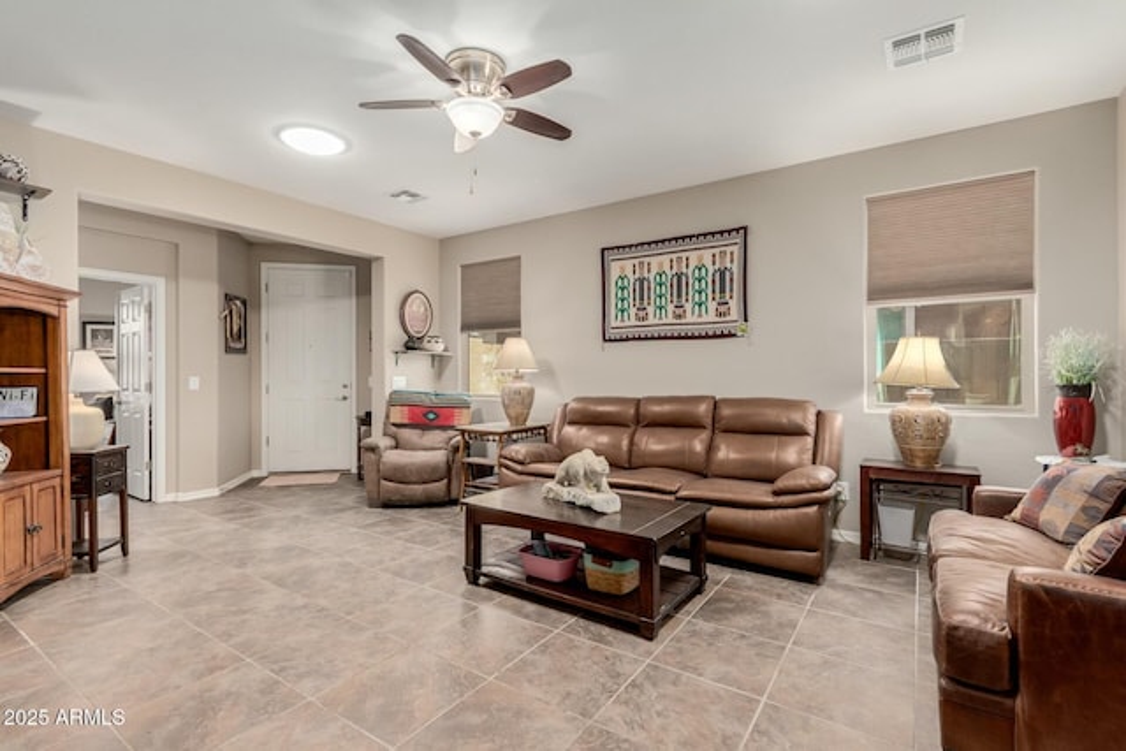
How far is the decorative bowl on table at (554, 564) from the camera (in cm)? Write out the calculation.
Edge pixels: (518, 553), (577, 567)
Real size: about 31.8 cm
Apparent size = sqrt((577 - 518)^2 + (567 - 553)^2) = 61 px
Focal length: about 540 px
Distance = focal length * real size / apparent size = 540 * 31.8 / 61 = 281.5 cm
